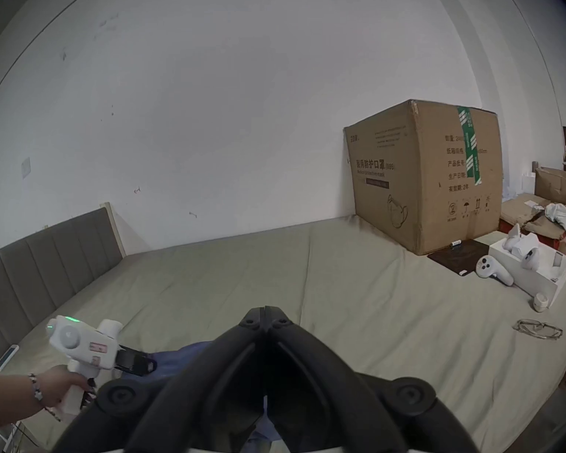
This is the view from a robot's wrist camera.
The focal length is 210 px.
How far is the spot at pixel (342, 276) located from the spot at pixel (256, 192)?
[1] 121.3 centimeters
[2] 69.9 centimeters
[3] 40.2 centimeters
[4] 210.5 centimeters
2
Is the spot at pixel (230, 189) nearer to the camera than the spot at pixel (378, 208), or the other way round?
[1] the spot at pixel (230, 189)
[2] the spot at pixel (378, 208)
2
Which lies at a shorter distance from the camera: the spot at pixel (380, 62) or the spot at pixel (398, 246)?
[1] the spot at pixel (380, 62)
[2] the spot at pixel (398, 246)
2
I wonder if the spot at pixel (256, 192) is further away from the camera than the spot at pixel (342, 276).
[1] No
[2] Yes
2
